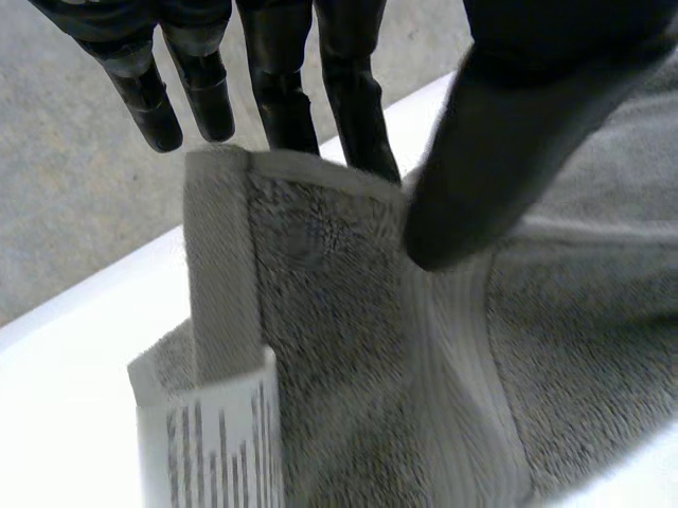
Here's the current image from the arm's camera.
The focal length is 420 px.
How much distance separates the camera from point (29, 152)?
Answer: 23.0 inches
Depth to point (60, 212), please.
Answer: 24.3 inches
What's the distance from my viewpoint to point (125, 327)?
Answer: 17.4 inches
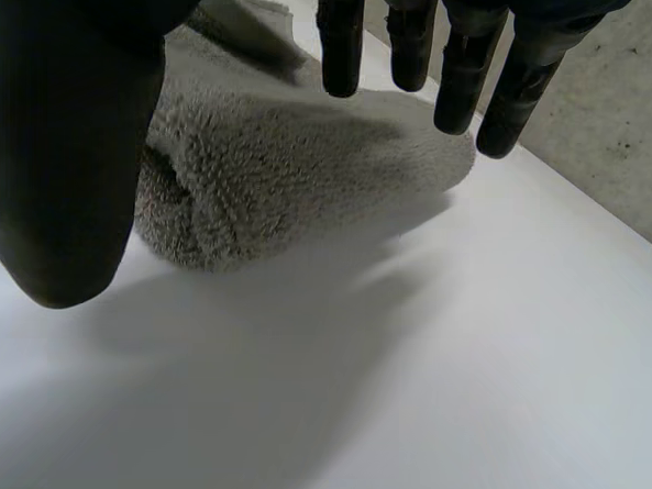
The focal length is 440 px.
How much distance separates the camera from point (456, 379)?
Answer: 10.1 inches
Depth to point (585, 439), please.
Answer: 10.2 inches
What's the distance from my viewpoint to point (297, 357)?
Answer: 9.1 inches
